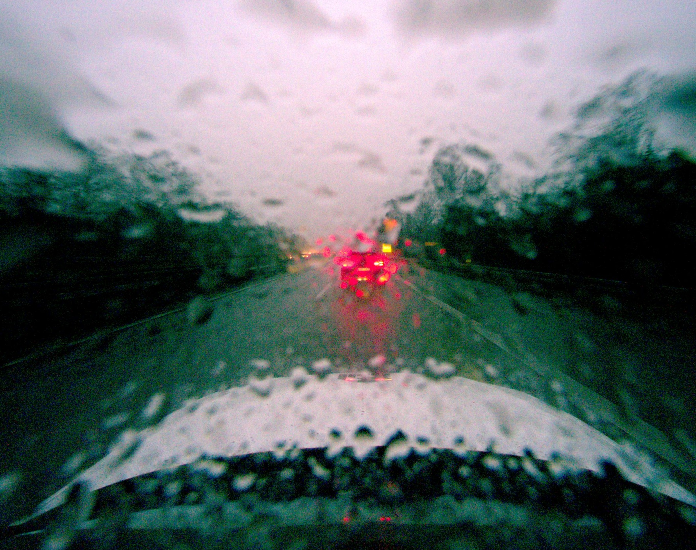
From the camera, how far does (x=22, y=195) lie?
22.2ft

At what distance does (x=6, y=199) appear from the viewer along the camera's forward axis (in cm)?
660

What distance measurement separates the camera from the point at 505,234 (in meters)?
25.8

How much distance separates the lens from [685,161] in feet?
20.0

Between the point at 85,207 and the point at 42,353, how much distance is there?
11.3ft

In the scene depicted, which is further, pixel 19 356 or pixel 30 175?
pixel 30 175

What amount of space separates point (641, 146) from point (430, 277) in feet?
92.5

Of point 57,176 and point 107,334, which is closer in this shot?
point 107,334

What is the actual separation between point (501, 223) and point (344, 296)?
1923 centimetres

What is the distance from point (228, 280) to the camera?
15.4m

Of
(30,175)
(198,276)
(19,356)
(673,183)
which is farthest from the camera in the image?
(198,276)

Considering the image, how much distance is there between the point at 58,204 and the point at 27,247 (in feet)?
3.44

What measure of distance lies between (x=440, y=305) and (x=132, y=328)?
7.59 metres

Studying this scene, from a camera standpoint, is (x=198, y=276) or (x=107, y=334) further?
(x=198, y=276)

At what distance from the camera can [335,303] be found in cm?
1190

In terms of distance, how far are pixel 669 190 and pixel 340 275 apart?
912 centimetres

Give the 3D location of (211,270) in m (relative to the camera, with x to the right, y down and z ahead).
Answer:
(-6.43, -0.26, 15.54)

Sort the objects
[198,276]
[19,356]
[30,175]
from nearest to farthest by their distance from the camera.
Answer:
1. [19,356]
2. [30,175]
3. [198,276]

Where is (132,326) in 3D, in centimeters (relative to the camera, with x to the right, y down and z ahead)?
(-470, 109, 734)

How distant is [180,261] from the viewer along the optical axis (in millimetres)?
13382

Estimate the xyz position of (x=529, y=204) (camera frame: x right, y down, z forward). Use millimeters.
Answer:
(33848, -12996, 57631)

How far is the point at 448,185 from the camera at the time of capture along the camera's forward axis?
46.5 m

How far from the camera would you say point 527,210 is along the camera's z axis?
5812cm
